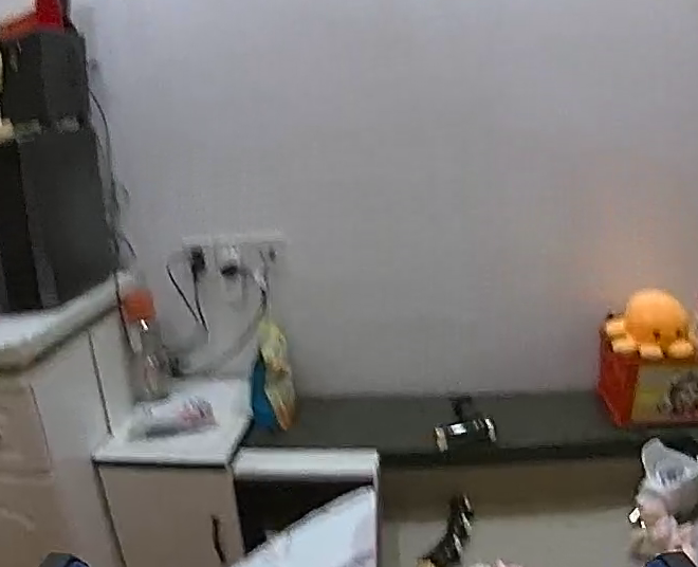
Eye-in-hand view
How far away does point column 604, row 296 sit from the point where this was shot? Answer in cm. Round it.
Looks like 144 cm.
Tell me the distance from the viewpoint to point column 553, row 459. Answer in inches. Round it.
20 in from the camera.
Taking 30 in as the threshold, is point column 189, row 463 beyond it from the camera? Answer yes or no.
Yes
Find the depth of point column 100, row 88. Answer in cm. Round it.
Somewhere near 145 cm.
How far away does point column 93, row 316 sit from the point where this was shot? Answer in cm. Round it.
It's about 130 cm away.
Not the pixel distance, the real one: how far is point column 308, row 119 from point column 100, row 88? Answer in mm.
It comes to 516 mm.
